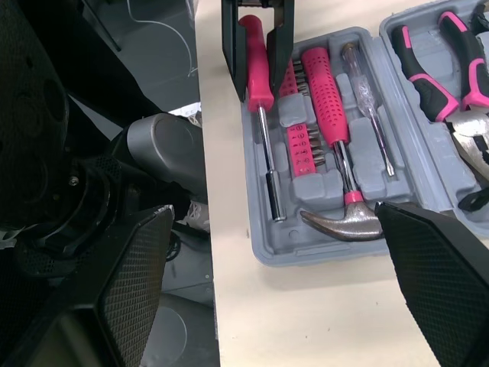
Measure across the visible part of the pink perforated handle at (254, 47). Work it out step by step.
Real size ≈ 7.1 cm
Opposite edges: (251, 15), (261, 106)
Size in pixels = √((261 - 251)² + (106 - 15)²) = 92 px
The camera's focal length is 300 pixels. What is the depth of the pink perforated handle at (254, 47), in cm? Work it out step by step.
Depth = focal length · real size / size in pixels = 300 · 7.1 / 92 = 23.2 cm
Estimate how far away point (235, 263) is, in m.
0.23
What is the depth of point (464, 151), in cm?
19.8
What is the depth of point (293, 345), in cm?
19.7
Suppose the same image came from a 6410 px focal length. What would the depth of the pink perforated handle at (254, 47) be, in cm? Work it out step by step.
Depth = focal length · real size / size in pixels = 6410 · 7.1 / 92 = 494.7 cm
